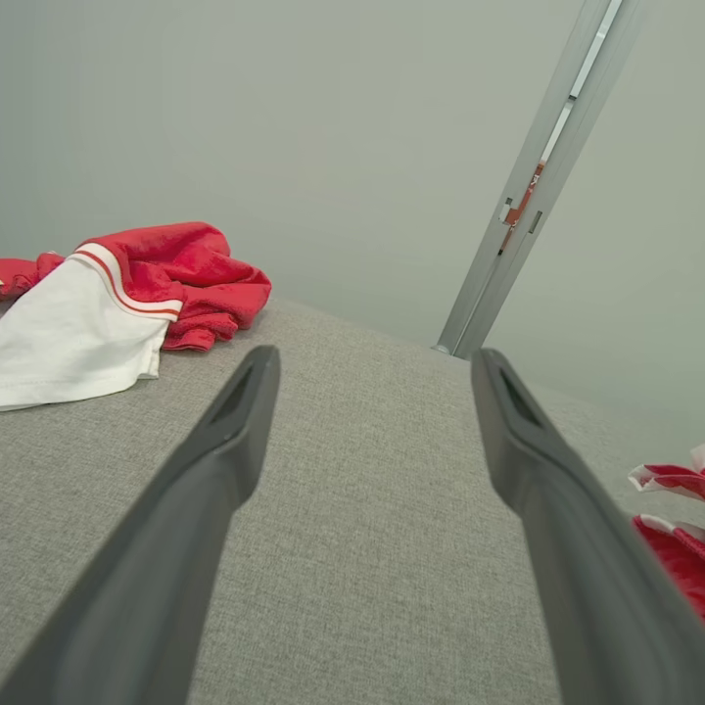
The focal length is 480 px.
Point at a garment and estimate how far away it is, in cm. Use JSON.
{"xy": [149, 290], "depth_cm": 34.1}
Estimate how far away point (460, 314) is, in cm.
79.6
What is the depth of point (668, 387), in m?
0.800
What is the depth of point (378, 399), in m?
0.371
